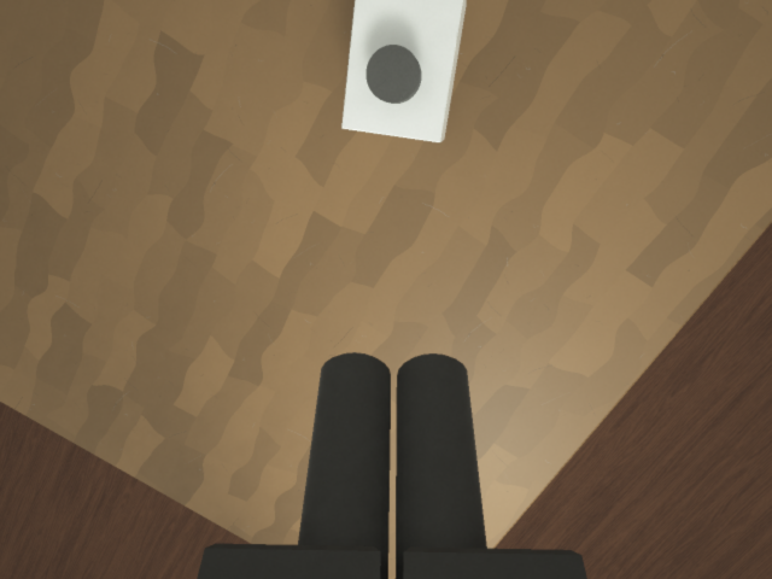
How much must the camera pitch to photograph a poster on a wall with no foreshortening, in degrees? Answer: 71
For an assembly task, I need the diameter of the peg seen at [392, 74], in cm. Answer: 2.3
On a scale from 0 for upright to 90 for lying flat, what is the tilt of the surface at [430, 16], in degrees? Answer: 90
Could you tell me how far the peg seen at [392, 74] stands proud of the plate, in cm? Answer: 1.1
